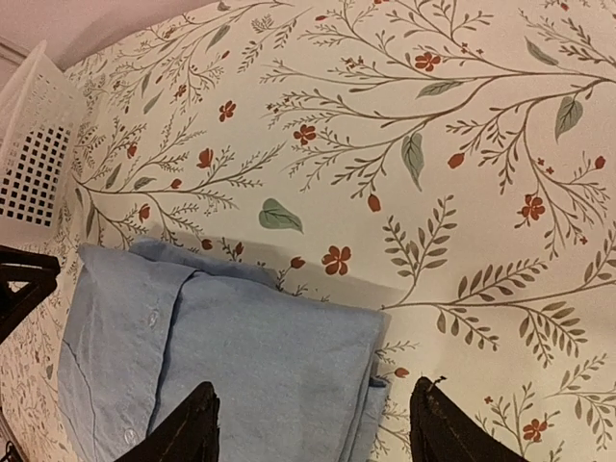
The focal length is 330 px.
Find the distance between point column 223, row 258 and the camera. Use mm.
207 millimeters.
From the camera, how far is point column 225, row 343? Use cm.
16.3 centimeters.
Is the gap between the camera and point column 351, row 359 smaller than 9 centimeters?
No.
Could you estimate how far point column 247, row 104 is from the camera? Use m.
0.224 meters.
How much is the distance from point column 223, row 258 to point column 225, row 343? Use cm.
6.1 centimeters.
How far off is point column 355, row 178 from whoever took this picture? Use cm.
18.0 centimeters.
